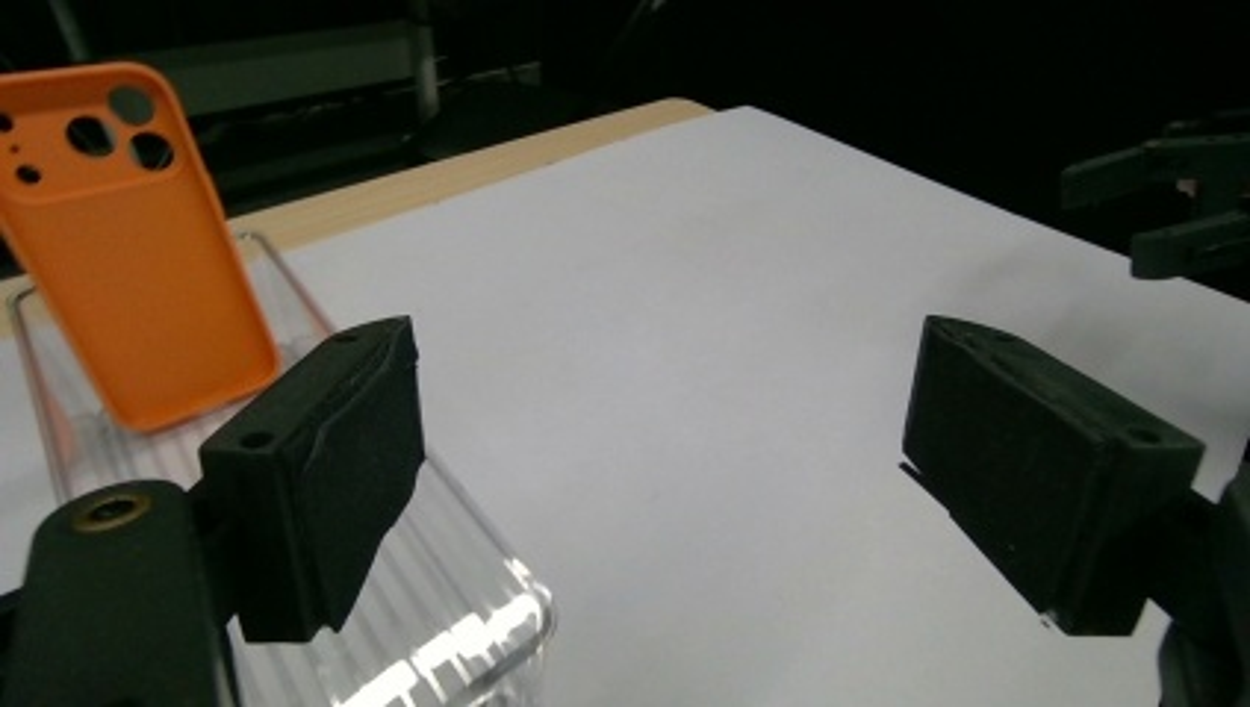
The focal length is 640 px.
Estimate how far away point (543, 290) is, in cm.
41.9
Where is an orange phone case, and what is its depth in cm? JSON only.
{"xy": [116, 228], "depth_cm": 27.6}
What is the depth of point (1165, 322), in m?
0.460
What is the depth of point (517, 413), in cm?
33.5
